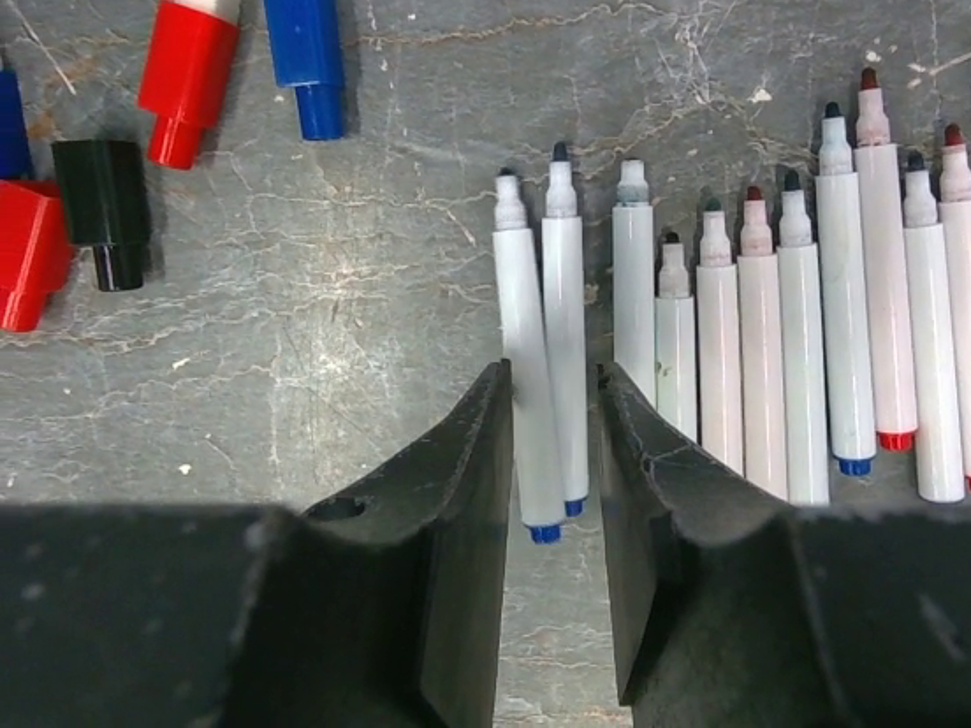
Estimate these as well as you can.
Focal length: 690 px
Question: Tell me the distance between the camera and the black cap at (99, 174).
Answer: Somewhere near 146 mm.

Question: What is the longest dimension of the black cap at (99, 174)?
Answer: My estimate is 33 mm.

Question: What distance separates the white barrel at (760, 306) from the camera?
Answer: The white barrel at (760, 306) sits about 155 mm away.

